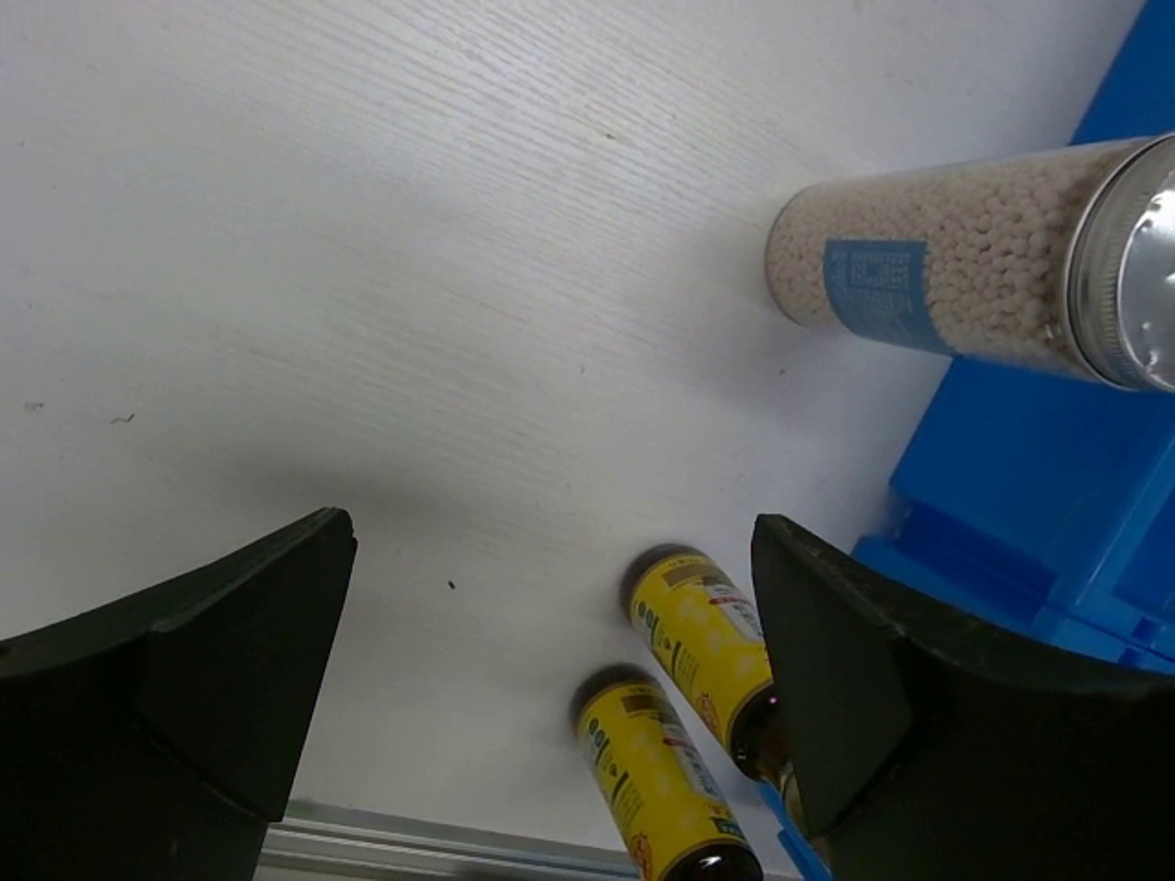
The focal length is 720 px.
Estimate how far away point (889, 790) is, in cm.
8.2
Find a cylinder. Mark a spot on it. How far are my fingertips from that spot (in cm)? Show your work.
Where the fingertips would meet: at (547, 528), depth ≈ 14.9 cm
Cylinder: at (671, 812), depth ≈ 24.1 cm
Forward = object depth − fingertip depth = 24.1 − 14.9 = 9.2 cm
Right of the fingertips ≈ 3.8 cm
Down from the fingertips ≈ 10.6 cm
Distance = √(forward² + right² + down²) = √(9.2² + 3.8² + 10.6²) = 14.5 cm
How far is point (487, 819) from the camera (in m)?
0.326
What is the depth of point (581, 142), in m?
0.259
